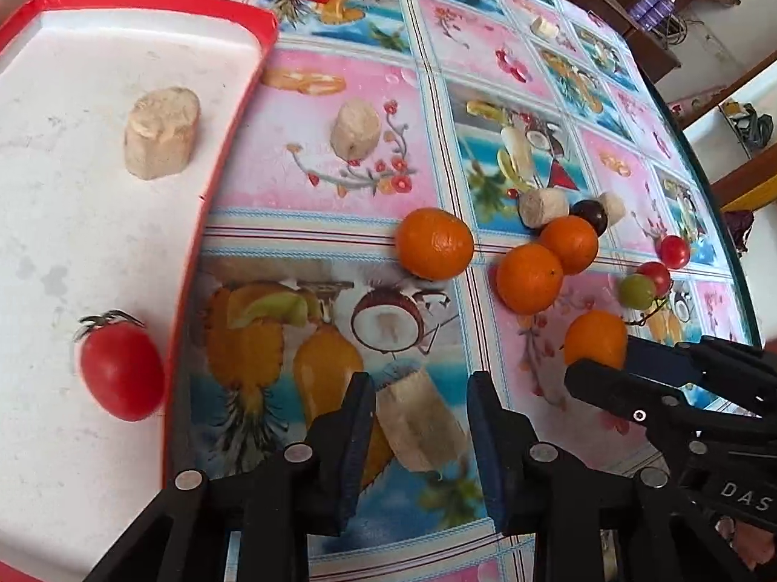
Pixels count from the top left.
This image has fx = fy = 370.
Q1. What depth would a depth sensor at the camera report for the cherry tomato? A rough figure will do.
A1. Roughly 87 mm

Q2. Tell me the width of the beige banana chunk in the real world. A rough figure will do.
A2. Roughly 30 mm

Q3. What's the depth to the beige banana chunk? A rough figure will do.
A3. Roughly 142 mm

